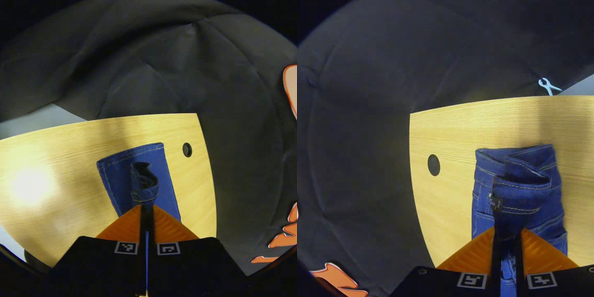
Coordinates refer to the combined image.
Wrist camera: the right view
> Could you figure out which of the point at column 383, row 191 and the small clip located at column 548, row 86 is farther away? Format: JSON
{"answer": "small clip located at column 548, row 86"}
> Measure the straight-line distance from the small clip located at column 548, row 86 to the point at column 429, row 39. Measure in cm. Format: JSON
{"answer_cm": 61.7}
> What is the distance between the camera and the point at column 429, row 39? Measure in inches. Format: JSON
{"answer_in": 14.2}
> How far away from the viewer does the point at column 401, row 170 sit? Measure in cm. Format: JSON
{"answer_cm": 47.5}
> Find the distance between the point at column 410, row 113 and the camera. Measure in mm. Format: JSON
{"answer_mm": 496}
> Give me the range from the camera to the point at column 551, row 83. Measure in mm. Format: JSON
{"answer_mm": 648}
